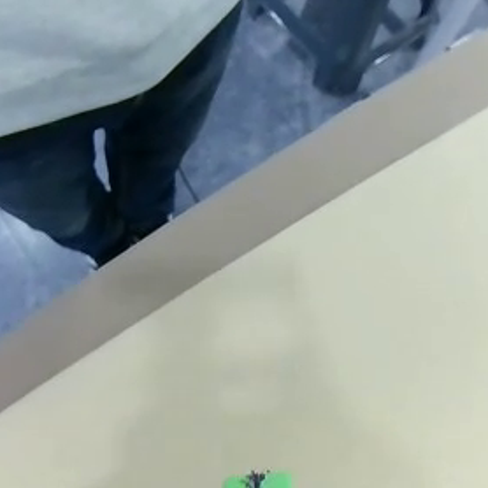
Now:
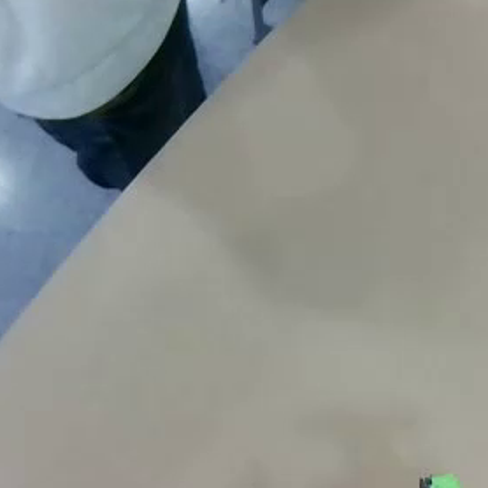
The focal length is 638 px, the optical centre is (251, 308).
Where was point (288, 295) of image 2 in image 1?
out of view
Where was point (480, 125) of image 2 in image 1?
out of view
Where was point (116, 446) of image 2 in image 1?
out of view
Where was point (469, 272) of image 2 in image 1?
out of view
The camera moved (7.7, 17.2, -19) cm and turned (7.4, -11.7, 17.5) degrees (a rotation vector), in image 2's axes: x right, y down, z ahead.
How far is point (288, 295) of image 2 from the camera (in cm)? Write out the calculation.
In image 1: out of view, so can't triangulate
Depth by eye ≈ 49.9 cm
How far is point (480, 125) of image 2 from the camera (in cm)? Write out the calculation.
In image 1: out of view, so can't triangulate
Depth by eye ≈ 50.8 cm
